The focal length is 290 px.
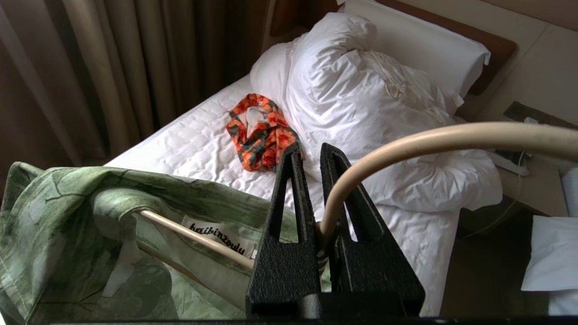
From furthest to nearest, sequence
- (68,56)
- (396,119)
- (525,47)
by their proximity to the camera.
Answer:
(68,56), (525,47), (396,119)

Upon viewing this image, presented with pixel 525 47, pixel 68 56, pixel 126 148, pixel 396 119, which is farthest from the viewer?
pixel 126 148

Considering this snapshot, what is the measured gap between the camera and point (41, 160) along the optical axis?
5.387 feet

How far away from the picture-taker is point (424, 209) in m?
1.08

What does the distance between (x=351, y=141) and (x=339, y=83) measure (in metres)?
0.22

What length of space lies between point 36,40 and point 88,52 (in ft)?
0.76

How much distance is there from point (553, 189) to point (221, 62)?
2189mm

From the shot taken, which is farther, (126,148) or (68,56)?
(126,148)

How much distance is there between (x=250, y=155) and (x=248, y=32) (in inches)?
54.14

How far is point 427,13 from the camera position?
137.4 centimetres

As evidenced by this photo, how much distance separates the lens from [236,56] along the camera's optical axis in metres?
2.23

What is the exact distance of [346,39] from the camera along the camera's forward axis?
1.11 m

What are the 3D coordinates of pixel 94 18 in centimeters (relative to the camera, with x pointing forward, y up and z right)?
(134.1, 66.5, -90.4)

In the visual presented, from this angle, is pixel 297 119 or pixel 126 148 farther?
pixel 126 148

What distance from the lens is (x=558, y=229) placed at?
1.23 meters

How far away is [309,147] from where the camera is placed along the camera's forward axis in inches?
43.39

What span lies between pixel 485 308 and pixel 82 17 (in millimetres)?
2506

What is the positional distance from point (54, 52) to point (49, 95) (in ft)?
0.80

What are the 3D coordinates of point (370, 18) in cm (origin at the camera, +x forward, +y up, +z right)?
(136.5, 67.3, 38.0)

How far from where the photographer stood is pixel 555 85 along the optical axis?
1390 mm

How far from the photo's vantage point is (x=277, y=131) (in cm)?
113.0

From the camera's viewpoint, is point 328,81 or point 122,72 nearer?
point 328,81

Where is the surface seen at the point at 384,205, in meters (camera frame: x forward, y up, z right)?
(1.097, -0.166, 0.358)
